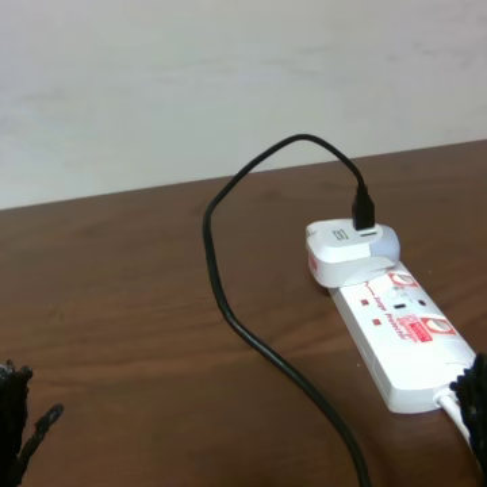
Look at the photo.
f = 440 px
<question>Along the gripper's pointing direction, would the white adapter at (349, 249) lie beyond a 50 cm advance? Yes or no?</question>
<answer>No.</answer>
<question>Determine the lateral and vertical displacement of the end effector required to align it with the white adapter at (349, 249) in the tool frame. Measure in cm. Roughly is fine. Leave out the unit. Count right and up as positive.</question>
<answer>9, -7</answer>
